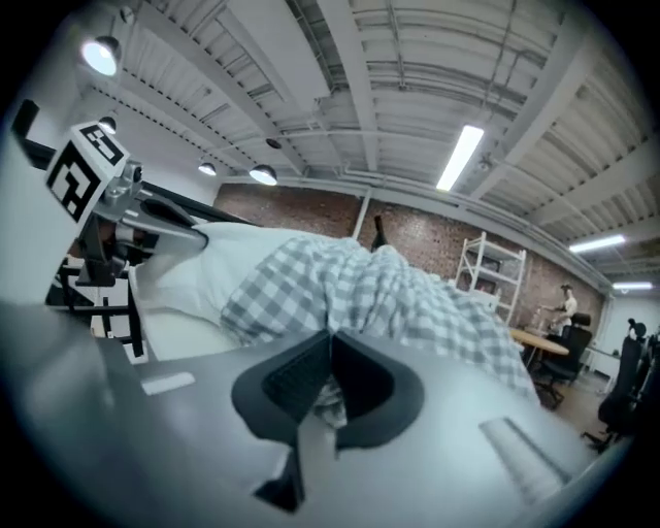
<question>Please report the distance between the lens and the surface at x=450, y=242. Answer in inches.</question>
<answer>The camera is separated from the surface at x=450, y=242 by 99.3 in.</answer>
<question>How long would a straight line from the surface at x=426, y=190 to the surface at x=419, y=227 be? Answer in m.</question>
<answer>The surface at x=426, y=190 and the surface at x=419, y=227 are 0.705 m apart.</answer>
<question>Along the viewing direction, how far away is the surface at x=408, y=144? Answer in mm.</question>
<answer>The distance from the camera to the surface at x=408, y=144 is 1990 mm.</answer>
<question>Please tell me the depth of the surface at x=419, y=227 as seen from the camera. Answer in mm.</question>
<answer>The z-distance from the camera to the surface at x=419, y=227 is 2742 mm.</answer>
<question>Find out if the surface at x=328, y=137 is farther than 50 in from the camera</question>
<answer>Yes.</answer>
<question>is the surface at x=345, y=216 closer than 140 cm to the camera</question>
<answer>No.</answer>
